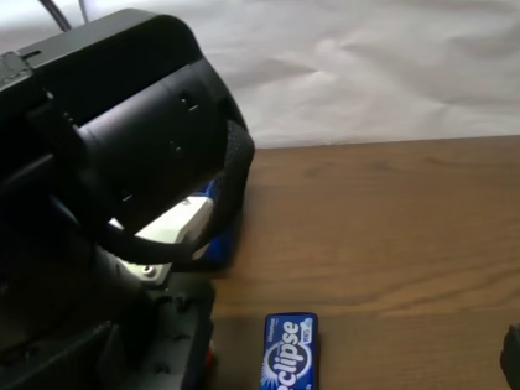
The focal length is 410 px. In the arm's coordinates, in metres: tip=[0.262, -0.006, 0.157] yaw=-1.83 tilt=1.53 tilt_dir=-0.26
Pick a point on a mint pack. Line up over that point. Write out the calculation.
Mint pack: at (290, 362)
Going straight down, the gripper lands: below the image
Error right in the image ≈ -0.029 m
Error up in the image ≈ 0.103 m
Image right, in the arm's axes = (cos(yaw), sin(yaw)) = (cos(-1.83), sin(-1.83)) = (-0.256, -0.967)
Image up, in the arm's axes = (-sin(yaw), cos(yaw)) = (0.967, -0.256)
Move = error right × image right + error up × image up = -0.029 × (-0.256, -0.967) + 0.103 × (0.967, -0.256) = (0.107, 0.002) m
New position = tip + move = (0.262, -0.006) + (0.107, 0.002) = (0.369, -0.004) m
Distance to move = √(0.107² + 0.002²) = 0.107 m
Lined up to begin with (within 0.02 m)? 0.107 ≥ 0.02, so no
